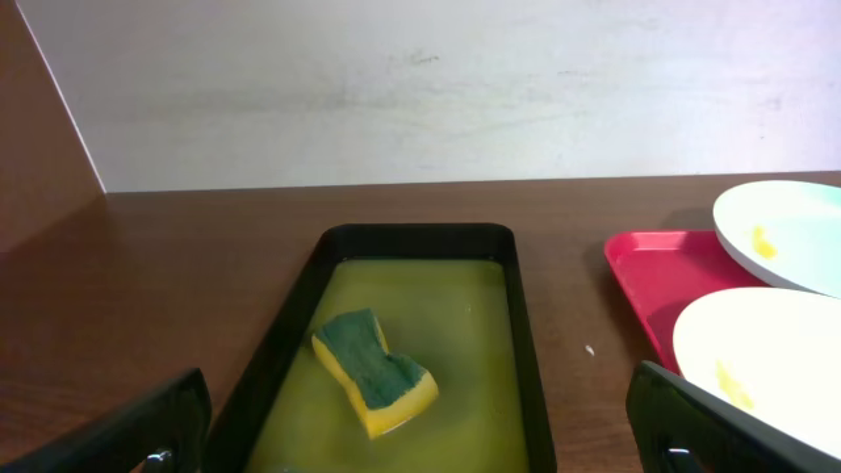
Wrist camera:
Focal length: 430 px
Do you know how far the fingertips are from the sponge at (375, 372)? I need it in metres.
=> 0.204 m
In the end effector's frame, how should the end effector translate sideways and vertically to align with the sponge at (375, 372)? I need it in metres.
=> left: 0.031 m, then down: 0.137 m
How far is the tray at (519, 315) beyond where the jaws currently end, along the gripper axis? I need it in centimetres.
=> 21.1 cm
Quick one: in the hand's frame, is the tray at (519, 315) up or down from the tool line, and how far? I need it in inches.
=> down: 5.4 in
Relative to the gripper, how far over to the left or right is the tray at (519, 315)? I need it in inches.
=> right: 3.1 in
